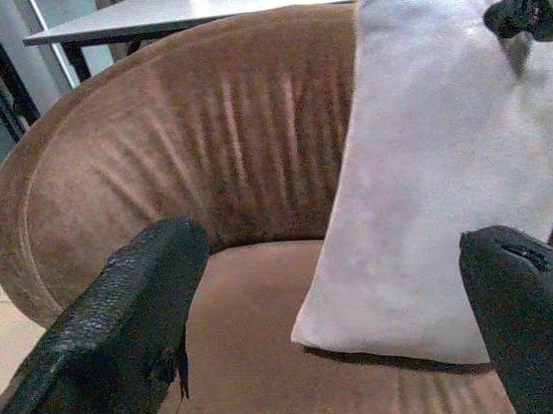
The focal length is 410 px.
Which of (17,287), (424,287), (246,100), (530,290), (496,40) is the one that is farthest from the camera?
(246,100)

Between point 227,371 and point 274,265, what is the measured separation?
0.715 feet

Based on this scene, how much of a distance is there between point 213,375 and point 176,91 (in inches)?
17.55

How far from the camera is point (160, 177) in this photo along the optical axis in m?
0.68

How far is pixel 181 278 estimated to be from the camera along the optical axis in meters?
0.08

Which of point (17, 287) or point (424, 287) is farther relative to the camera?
point (17, 287)

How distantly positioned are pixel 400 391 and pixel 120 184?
49.6cm

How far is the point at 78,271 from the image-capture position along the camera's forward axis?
604mm

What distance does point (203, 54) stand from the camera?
2.266 feet

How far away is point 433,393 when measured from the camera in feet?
1.52

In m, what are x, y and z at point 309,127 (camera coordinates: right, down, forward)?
(0.054, -0.129, 0.669)

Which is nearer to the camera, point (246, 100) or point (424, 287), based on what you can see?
point (424, 287)

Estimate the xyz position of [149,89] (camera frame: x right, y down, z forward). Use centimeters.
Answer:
(-20.9, -19.3, 68.3)

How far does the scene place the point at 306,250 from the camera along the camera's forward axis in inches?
28.45

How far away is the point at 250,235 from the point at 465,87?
1.565 feet

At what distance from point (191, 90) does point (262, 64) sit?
0.412ft

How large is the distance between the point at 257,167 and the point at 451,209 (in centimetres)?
36.8

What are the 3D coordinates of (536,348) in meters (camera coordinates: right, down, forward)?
(0.046, 0.025, 0.070)

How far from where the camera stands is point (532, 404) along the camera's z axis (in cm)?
7.1

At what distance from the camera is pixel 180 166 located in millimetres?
695

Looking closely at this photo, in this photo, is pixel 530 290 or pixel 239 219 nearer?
pixel 530 290

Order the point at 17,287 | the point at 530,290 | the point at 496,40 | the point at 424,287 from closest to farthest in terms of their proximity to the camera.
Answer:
1. the point at 530,290
2. the point at 496,40
3. the point at 424,287
4. the point at 17,287

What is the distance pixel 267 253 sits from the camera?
2.413 ft
